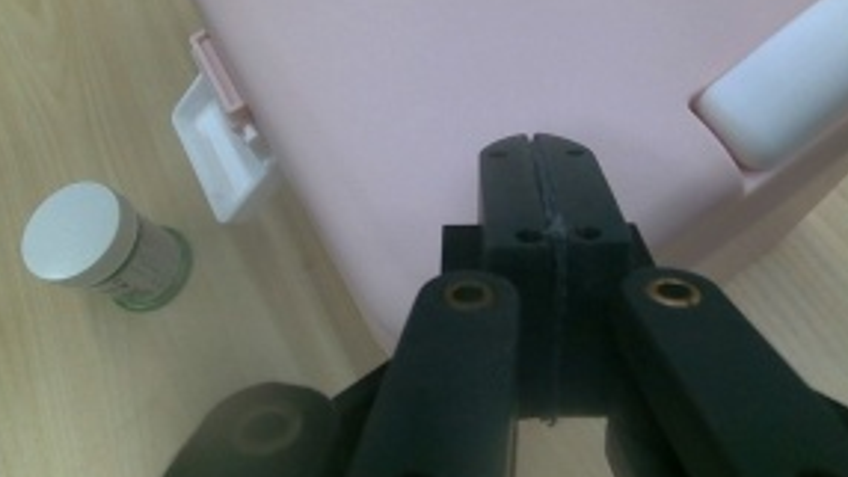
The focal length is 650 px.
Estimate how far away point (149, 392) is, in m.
0.27
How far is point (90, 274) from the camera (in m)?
0.24
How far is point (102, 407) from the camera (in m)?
0.27
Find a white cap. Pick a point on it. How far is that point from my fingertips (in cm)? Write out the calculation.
Where the fingertips would meet: at (524, 191), depth ≈ 11.2 cm
White cap: at (84, 223), depth ≈ 24.6 cm
Forward = object depth - fingertip depth = 24.6 - 11.2 = 13.4 cm
Right of the fingertips ≈ -15.8 cm
Down from the fingertips ≈ 2.1 cm
Straight-line distance = √(forward² + right² + down²) = √(13.4² + (-15.8)² + 2.1²) = 20.8 cm
